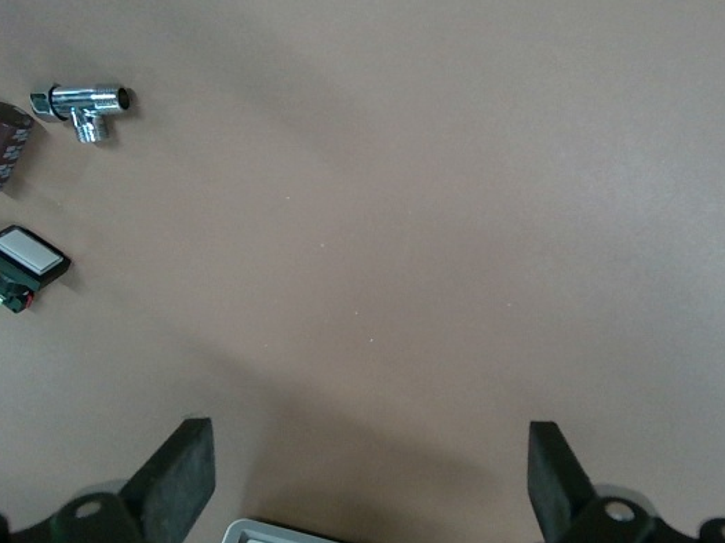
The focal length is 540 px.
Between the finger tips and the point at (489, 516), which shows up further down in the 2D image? The point at (489, 516)
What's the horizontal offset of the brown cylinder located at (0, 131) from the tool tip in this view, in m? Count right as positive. -0.262
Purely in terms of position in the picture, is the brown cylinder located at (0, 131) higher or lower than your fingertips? Higher
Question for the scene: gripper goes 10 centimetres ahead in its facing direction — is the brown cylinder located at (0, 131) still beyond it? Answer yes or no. Yes
